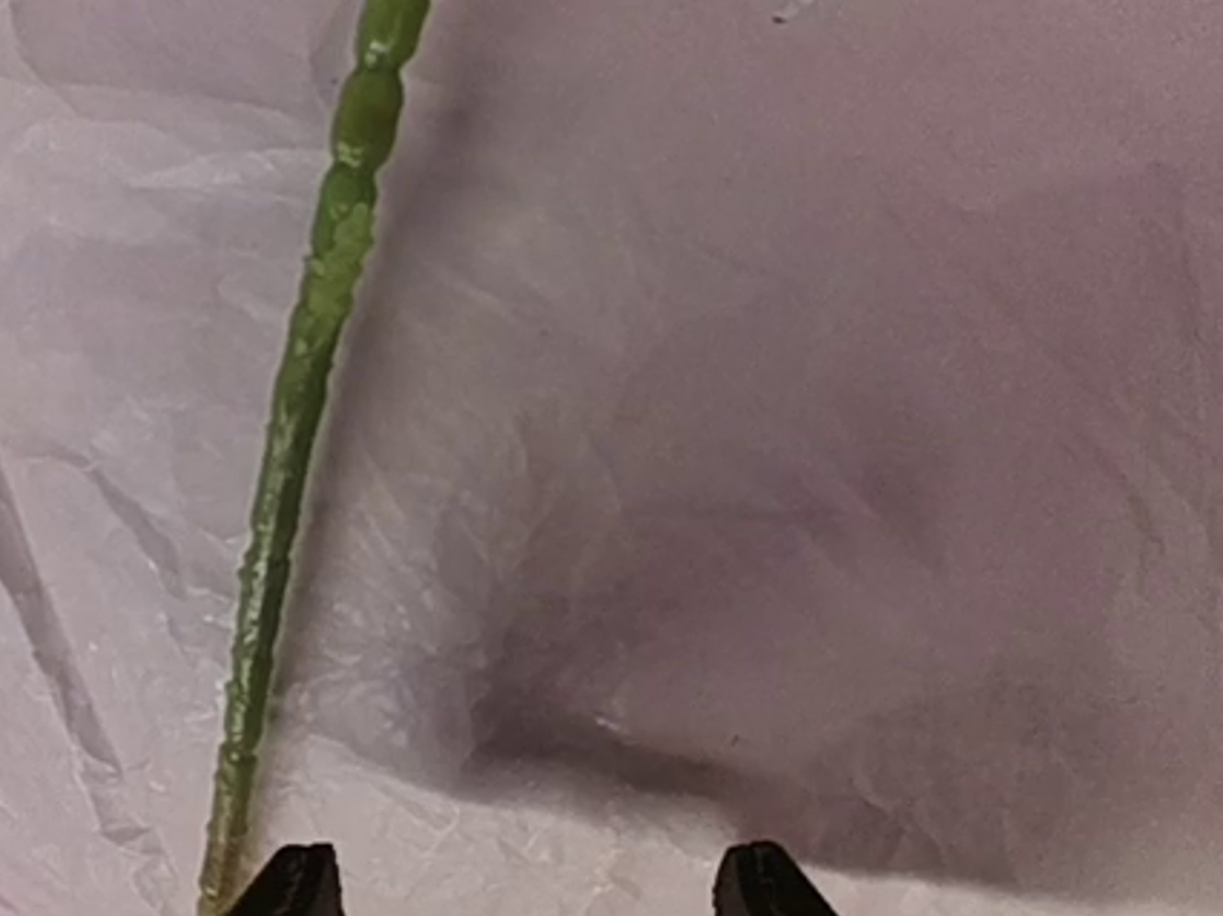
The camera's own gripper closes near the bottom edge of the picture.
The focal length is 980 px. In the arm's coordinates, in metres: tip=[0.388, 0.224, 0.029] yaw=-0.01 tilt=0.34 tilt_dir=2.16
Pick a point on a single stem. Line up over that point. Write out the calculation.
Single stem: pixel (305, 391)
Spot straight below the gripper: (550, 829)
Error right in the image: about -0.024 m
Error up in the image: about 0.052 m
Image right, in the arm's axes = (cos(yaw), sin(yaw)) = (cos(-0.01), sin(-0.01)) = (1.000, -0.010)
Image up, in the arm's axes = (-sin(yaw), cos(yaw)) = (0.010, 1.000)
Move = error right * image right + error up * image up = -0.024 * (1.000, -0.010) + 0.052 * (0.010, 1.000) = (-0.023, 0.052) m
Goal = tip + move = (0.388, 0.224) + (-0.023, 0.052) = (0.365, 0.276) m
Distance to move = sqrt((-0.023)^2 + 0.052^2) = 0.057 m
Lined up before the move (within 0.02 m)? 0.057 >= 0.02, so no
